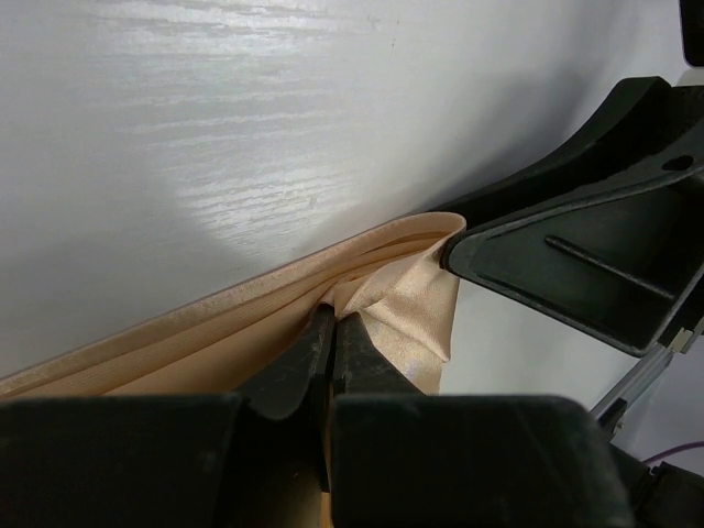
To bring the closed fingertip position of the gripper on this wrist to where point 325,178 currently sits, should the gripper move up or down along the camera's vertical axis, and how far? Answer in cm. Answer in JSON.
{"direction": "up", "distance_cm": 4.5}

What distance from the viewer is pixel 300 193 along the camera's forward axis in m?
0.130

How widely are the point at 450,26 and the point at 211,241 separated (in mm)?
106

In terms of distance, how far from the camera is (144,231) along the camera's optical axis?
105 millimetres

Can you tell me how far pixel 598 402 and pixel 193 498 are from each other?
1.929 ft

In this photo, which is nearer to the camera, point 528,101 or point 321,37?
point 321,37

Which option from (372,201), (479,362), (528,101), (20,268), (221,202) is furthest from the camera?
(479,362)

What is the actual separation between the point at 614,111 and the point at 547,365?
0.697ft

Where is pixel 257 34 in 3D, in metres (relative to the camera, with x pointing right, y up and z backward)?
(-0.024, 0.058, -0.105)

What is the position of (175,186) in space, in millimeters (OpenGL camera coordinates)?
(-45, 21, -106)

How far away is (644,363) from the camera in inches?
23.42

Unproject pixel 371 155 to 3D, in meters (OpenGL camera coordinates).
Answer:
(0.005, 0.038, -0.142)

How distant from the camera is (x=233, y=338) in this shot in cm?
12.9

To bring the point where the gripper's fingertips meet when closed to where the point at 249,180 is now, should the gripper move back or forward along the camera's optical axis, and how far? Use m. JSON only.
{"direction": "back", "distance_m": 0.031}

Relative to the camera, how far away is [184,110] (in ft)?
0.331

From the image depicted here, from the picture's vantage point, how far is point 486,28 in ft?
0.505

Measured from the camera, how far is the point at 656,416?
73.7 centimetres

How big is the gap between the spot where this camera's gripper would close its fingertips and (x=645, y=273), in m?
0.112

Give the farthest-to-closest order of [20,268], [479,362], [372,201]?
[479,362] > [372,201] > [20,268]

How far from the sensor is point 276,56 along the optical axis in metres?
0.110

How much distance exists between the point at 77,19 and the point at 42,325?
6.6cm

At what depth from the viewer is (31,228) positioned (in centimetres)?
9.0

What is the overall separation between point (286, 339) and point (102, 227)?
65 millimetres

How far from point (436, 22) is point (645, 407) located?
0.802m

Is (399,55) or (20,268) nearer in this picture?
(20,268)

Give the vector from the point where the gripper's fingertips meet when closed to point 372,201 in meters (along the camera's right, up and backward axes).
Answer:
(0.012, 0.040, -0.001)
